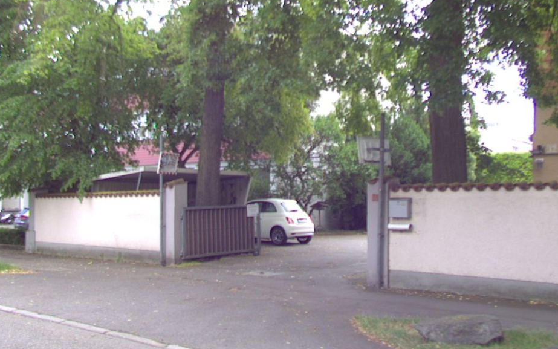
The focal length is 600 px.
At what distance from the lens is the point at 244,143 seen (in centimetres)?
1984

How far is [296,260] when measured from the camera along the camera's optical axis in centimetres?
1508

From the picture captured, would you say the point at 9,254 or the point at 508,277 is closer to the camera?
the point at 508,277

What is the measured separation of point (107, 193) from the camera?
51.9 feet

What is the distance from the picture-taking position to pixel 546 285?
350 inches

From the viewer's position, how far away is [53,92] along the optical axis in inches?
728

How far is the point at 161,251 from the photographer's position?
14066 mm

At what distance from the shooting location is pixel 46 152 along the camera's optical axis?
1644 cm

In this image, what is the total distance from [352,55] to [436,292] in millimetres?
3947

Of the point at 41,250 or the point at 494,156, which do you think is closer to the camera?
the point at 494,156

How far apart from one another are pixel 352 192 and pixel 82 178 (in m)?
15.5

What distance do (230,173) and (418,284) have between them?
9.09 meters

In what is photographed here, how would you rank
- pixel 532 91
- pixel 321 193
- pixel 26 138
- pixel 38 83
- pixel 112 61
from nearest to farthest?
pixel 532 91 → pixel 26 138 → pixel 112 61 → pixel 38 83 → pixel 321 193

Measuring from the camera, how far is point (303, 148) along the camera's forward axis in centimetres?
2042

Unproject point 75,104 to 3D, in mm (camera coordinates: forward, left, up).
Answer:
(17361, 5883, 1972)

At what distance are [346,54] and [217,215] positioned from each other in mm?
7033

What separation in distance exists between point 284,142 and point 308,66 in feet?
29.4

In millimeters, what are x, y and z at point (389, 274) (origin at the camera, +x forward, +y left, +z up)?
(10470, -1909, -1686)

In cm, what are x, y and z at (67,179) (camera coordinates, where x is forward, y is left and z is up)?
(1672, 591, -13)

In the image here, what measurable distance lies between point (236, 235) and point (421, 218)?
6.31 metres

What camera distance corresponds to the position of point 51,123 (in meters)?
17.0

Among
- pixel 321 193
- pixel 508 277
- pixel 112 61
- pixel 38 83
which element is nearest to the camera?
pixel 508 277

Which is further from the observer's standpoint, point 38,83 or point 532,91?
point 38,83
